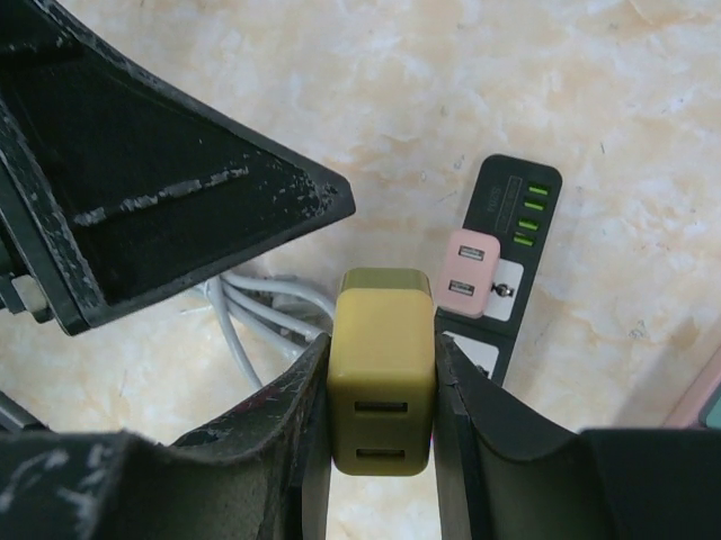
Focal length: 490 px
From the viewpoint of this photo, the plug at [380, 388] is 111 millimetres away.
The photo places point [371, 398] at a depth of 112 millimetres.
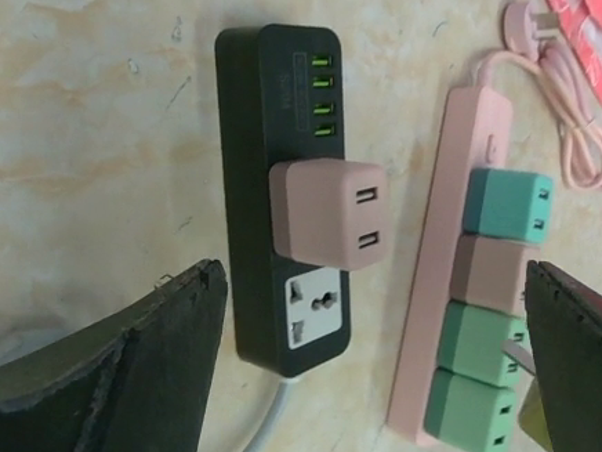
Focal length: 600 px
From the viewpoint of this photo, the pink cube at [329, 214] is 230 millimetres away.
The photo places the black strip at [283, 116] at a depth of 256 millimetres.
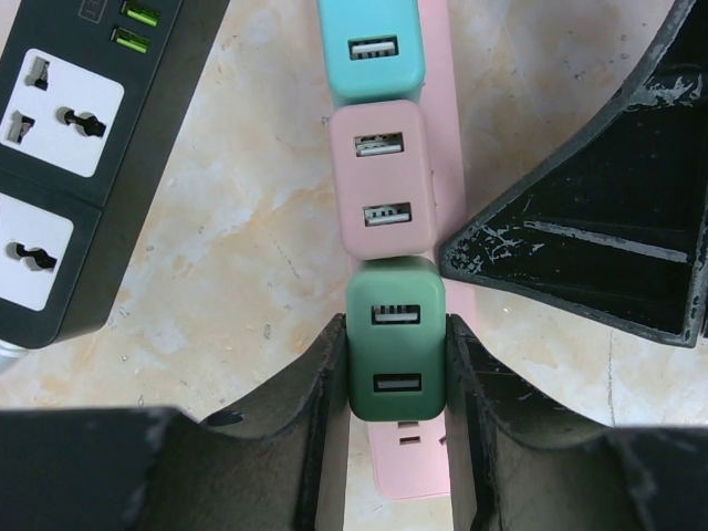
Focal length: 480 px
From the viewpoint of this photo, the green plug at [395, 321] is 120 millimetres away.
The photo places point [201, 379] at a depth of 205 millimetres.
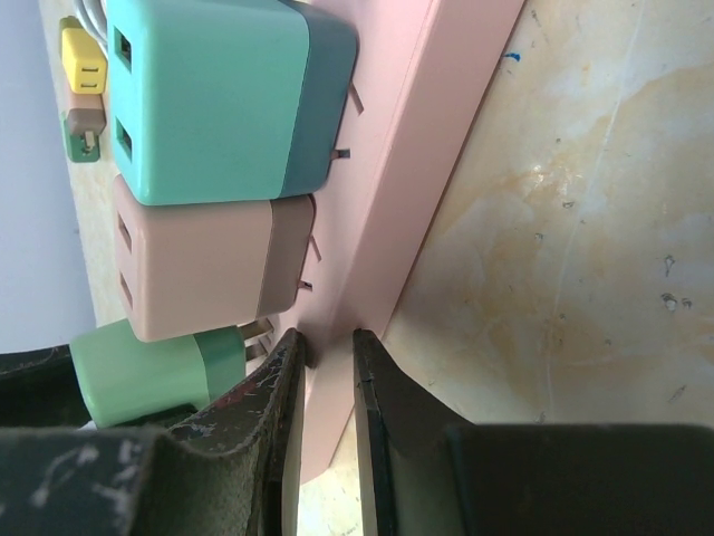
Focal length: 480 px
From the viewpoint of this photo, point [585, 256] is 102 millimetres away.
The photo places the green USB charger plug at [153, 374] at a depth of 136 millimetres.
